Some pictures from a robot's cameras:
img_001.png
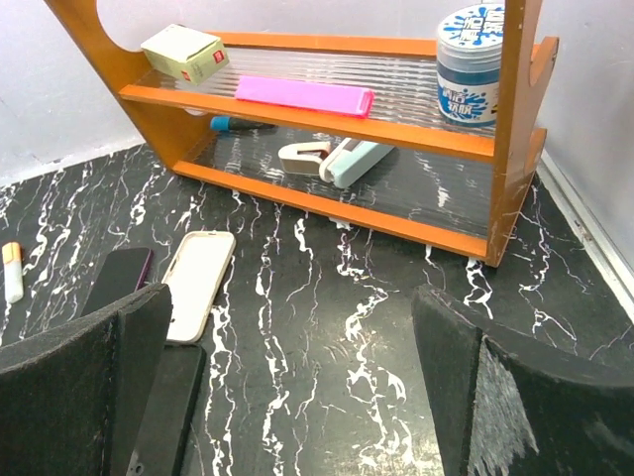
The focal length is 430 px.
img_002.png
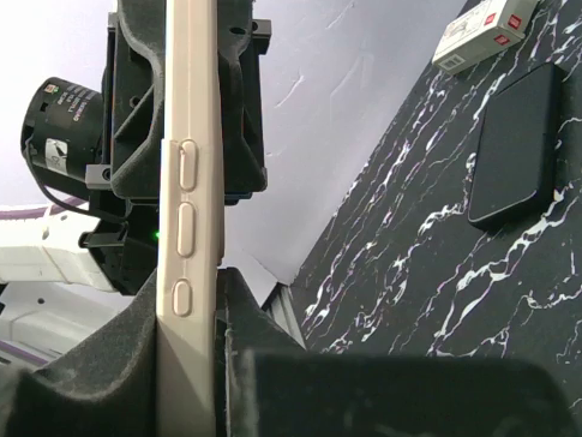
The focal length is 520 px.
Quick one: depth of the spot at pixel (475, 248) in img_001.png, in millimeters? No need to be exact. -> Approx. 438 millimeters.
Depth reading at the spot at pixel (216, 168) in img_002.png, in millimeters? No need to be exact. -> Approx. 113 millimeters.
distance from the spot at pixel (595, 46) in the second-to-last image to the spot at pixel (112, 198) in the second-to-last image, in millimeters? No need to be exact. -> Approx. 660 millimeters.
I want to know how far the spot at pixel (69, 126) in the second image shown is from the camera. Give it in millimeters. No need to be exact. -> Approx. 288 millimeters.
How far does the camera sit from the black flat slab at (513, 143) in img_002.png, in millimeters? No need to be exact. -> Approx. 457 millimeters.
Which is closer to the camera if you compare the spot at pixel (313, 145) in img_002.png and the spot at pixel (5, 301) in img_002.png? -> The spot at pixel (5, 301) in img_002.png.
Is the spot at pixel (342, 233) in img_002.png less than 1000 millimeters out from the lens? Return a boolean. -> True
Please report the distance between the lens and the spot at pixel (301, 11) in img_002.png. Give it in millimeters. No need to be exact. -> Approx. 729 millimeters.
